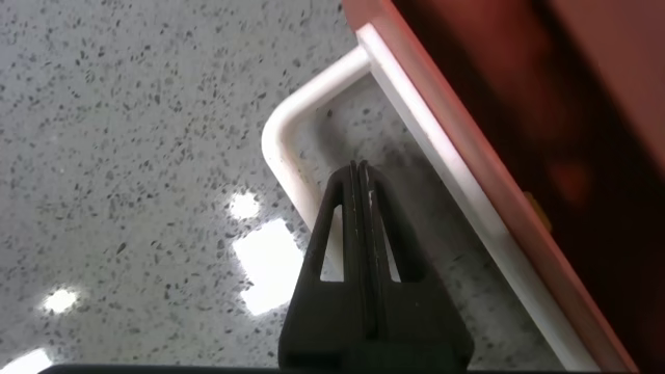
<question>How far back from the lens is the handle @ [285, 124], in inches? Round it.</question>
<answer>It's 4 in away.</answer>
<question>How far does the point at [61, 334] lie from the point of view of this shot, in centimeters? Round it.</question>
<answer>About 19 cm from the camera.</answer>
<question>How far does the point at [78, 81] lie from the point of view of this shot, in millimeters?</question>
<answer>174 mm from the camera.</answer>
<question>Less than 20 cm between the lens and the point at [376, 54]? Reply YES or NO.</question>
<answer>YES.</answer>
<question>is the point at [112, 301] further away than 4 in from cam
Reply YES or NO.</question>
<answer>YES.</answer>
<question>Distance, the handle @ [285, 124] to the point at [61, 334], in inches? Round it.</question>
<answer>7 in</answer>
